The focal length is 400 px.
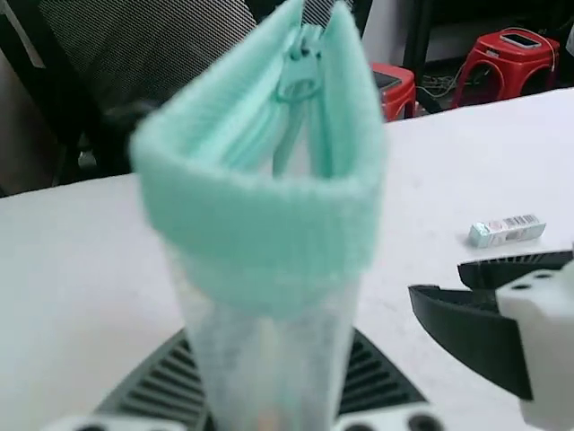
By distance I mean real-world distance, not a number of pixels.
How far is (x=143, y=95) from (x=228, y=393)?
52.3 centimetres

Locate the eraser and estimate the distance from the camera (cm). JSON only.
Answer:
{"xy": [507, 229], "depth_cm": 33.0}

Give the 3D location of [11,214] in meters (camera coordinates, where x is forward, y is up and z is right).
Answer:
(0.406, 0.003, -0.276)

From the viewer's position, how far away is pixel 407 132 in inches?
19.40

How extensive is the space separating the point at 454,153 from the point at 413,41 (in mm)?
1266

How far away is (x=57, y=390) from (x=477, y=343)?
26.1cm

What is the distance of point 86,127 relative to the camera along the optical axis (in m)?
0.623

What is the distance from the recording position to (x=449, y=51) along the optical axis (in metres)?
1.678

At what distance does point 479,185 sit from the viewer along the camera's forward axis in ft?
1.325

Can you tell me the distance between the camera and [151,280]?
331mm

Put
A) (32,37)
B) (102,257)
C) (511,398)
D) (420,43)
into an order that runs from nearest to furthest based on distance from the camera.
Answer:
(511,398), (102,257), (32,37), (420,43)

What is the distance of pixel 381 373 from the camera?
0.384ft

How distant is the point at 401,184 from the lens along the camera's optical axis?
412 millimetres

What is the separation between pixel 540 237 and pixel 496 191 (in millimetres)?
67

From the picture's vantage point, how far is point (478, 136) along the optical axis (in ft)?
1.563

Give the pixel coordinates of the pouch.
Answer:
(270, 225)

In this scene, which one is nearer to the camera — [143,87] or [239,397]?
[239,397]

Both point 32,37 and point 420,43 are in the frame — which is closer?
point 32,37

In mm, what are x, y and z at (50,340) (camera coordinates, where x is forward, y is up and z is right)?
(293, -89, -170)
